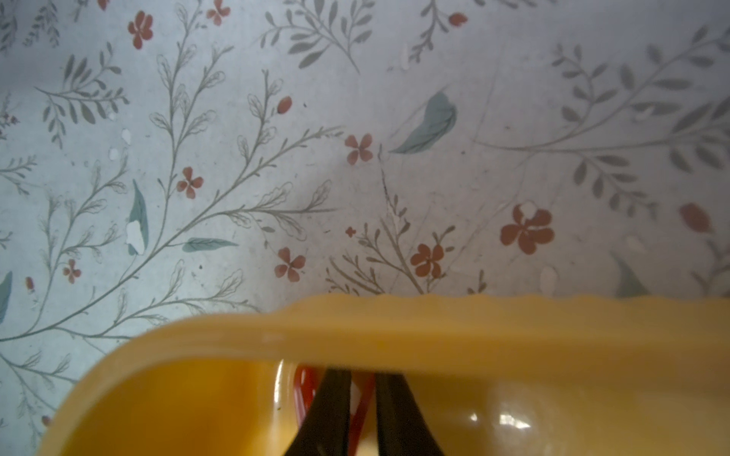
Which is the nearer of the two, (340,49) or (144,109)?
(340,49)

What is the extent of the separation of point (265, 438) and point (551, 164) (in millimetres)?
153

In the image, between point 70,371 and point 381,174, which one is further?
point 70,371

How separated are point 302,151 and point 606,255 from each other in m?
0.119

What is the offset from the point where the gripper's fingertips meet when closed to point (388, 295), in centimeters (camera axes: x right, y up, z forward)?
(1.0, 2.4, 0.7)

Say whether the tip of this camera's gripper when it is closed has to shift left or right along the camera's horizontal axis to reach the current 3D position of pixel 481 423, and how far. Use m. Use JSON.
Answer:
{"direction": "right", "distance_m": 0.043}

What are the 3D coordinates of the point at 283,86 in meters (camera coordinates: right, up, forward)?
(-0.035, 0.058, 0.115)

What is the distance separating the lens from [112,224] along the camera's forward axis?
0.135m

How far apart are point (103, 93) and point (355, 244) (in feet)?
0.519

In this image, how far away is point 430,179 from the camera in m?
0.099

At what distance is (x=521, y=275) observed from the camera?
92 mm

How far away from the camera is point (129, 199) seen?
0.435ft

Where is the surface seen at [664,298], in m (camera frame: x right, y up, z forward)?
(0.099, -0.023, 0.083)

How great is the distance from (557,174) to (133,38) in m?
0.208

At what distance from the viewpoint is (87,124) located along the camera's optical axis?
0.457 ft

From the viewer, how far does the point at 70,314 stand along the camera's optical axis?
14.0 cm

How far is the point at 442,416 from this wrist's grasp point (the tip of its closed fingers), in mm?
34

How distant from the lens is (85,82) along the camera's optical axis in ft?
0.458

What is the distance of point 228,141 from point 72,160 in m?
0.099

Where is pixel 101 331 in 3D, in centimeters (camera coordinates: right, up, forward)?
(-13.9, -5.4, 13.6)

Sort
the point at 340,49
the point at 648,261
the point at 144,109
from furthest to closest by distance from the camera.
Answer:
the point at 144,109
the point at 340,49
the point at 648,261

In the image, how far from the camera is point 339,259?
0.351 feet

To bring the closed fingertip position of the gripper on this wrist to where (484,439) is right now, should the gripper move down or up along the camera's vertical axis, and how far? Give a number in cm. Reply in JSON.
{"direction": "down", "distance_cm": 2.4}

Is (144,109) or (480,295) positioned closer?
(480,295)

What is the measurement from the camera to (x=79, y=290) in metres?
0.139

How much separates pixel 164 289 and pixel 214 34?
120 millimetres

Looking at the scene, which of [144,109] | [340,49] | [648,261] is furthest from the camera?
[144,109]
